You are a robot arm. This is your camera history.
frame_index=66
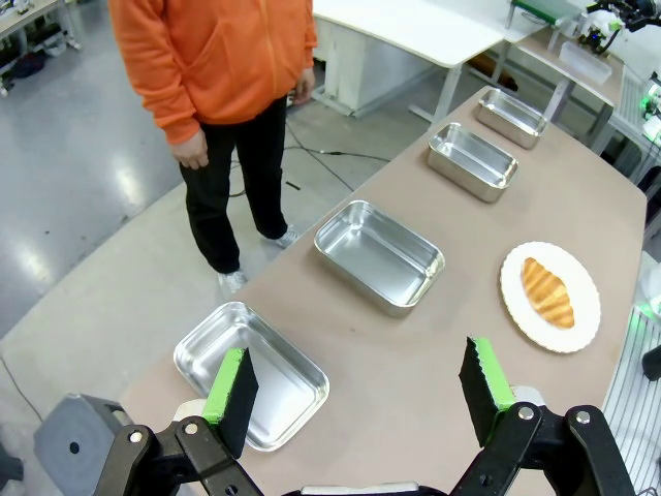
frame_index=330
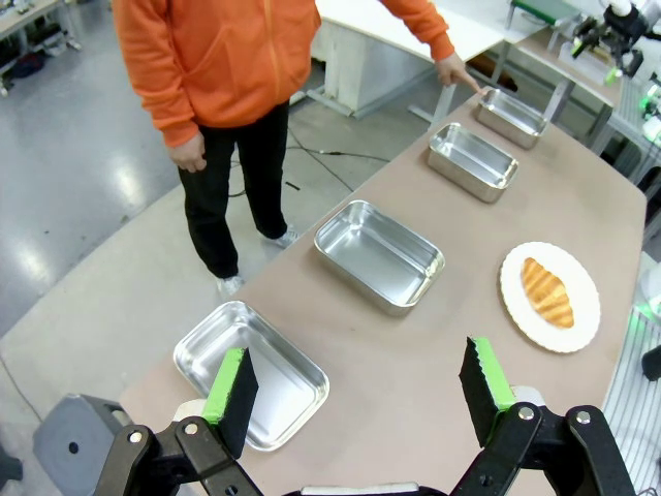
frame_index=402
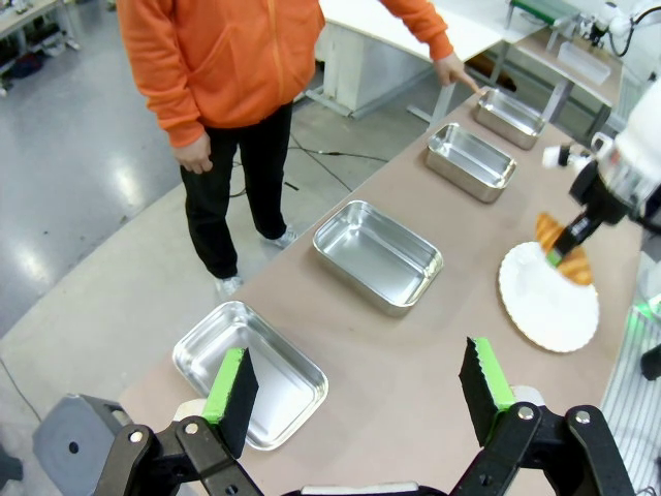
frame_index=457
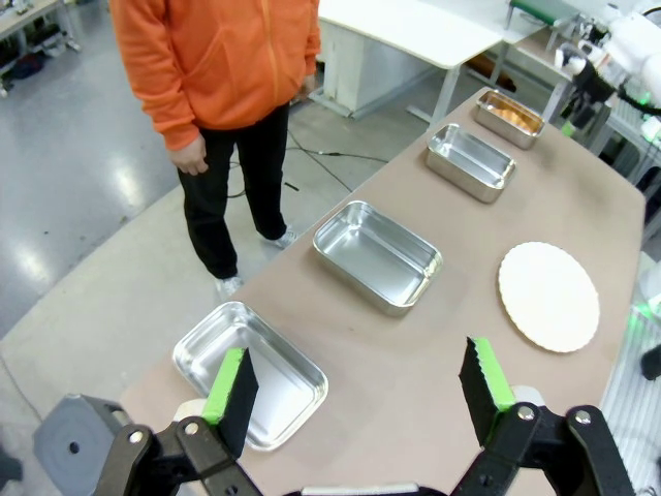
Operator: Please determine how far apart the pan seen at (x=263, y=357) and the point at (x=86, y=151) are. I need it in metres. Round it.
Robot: I'd say 2.25 m.
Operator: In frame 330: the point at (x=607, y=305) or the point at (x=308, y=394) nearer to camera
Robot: The point at (x=308, y=394) is the nearer one.
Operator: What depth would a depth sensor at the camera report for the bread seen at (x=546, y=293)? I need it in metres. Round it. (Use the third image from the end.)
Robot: That's 0.57 m.
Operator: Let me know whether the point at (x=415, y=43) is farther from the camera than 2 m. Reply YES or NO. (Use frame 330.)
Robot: NO
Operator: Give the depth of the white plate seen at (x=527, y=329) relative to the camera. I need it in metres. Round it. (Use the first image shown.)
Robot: Somewhere near 0.54 m.
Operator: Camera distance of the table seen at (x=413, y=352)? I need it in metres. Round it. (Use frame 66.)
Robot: Roughly 0.53 m from the viewpoint.
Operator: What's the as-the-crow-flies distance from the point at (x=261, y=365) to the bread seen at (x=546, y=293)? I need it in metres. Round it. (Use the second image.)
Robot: They're about 0.48 m apart.
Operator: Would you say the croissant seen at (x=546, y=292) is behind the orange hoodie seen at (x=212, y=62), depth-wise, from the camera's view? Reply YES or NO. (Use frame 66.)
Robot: NO
